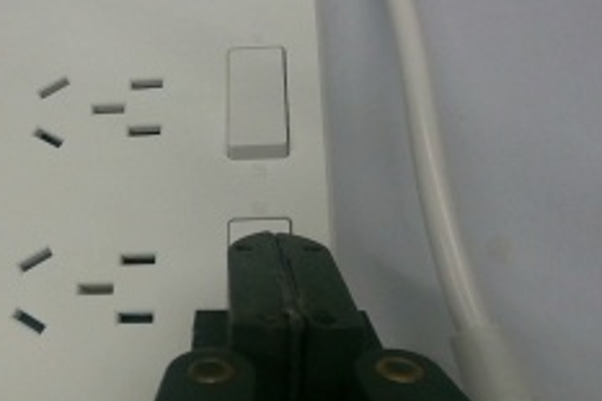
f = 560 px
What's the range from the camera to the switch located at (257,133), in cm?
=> Approximately 12.6 cm.
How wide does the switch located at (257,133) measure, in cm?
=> Around 1.3 cm, I'd say.
